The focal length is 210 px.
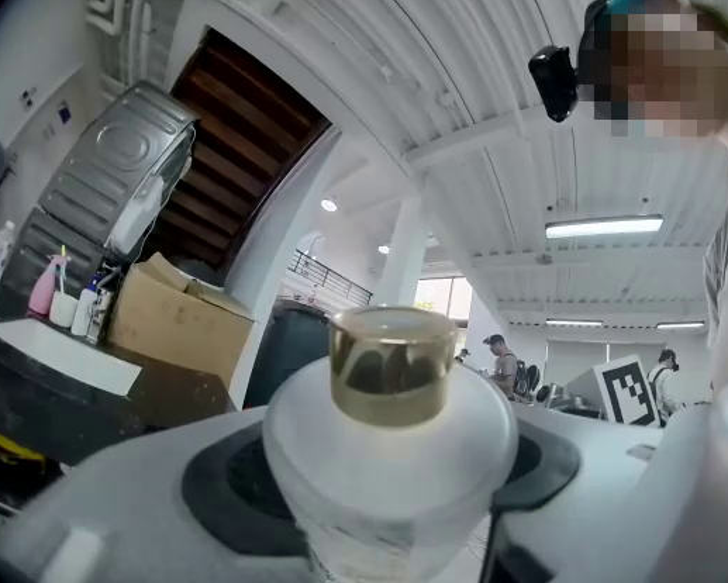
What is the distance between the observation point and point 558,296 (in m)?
3.256

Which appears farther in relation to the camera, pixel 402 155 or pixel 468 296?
pixel 468 296

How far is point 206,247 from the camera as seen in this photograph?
236.3cm

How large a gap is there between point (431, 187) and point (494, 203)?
0.747 m

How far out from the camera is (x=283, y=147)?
1.666 m

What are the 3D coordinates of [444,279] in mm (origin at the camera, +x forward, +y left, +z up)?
(7438, -2938, 455)

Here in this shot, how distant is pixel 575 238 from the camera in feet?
6.155

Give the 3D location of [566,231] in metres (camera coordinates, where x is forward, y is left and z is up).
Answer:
(1.451, -1.883, 0.588)

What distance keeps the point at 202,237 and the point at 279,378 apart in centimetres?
200.8

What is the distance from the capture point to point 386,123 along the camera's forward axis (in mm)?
1505

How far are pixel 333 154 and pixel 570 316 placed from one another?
5235 mm

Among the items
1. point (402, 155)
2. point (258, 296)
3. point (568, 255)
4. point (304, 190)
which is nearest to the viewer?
point (258, 296)

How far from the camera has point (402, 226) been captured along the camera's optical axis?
192.6cm

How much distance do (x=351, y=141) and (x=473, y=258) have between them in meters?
2.488

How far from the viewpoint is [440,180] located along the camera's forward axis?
2005 millimetres

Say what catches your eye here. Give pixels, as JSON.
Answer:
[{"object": "bottle", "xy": [387, 421]}]

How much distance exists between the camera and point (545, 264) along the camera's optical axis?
1961 millimetres

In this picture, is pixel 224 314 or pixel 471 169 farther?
pixel 471 169
